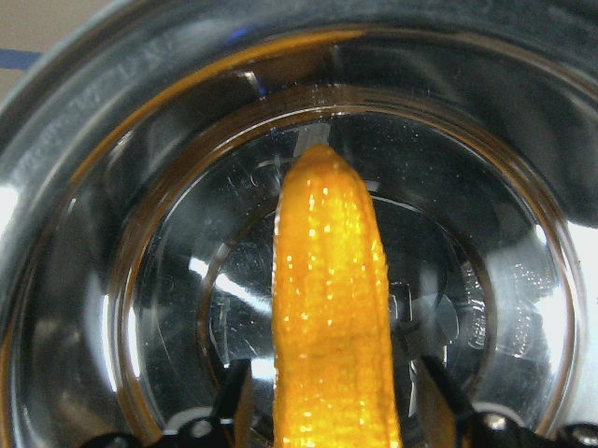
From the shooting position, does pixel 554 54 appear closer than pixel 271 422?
Yes

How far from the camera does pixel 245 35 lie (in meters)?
0.128

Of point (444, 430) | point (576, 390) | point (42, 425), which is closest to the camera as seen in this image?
point (444, 430)

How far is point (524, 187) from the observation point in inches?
7.16

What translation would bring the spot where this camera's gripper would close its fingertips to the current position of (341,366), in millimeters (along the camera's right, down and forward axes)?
(3, -5, 4)

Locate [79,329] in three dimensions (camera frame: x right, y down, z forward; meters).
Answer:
(-0.091, 0.044, 0.174)

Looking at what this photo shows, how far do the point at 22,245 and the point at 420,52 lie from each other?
0.142m

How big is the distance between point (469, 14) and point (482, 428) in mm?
117

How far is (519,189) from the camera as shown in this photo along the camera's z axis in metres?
0.183

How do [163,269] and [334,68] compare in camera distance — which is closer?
[334,68]

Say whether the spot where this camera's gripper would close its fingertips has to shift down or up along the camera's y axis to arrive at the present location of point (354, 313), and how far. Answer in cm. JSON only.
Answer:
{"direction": "up", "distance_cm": 2.5}

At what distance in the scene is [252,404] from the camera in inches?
6.11

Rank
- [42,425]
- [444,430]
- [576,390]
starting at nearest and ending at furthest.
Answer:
1. [444,430]
2. [42,425]
3. [576,390]

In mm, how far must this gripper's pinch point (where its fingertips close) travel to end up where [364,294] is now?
35

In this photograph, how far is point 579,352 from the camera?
181 millimetres

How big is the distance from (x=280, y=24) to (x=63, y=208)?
0.089 meters

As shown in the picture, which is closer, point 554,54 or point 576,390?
point 554,54

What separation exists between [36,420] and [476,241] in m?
0.186

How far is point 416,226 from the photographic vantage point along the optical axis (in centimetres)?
19.5

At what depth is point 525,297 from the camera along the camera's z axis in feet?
0.616

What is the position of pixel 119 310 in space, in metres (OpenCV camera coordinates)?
(-0.080, 0.039, 0.187)

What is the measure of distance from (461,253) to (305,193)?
80 millimetres

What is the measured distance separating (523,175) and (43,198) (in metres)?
0.177

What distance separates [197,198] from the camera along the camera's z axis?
0.192 meters

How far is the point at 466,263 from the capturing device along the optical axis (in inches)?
7.59

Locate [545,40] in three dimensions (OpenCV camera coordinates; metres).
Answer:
(0.071, -0.053, 0.127)

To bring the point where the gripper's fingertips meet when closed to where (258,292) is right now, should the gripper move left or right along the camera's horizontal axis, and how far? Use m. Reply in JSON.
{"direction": "left", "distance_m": 0.032}
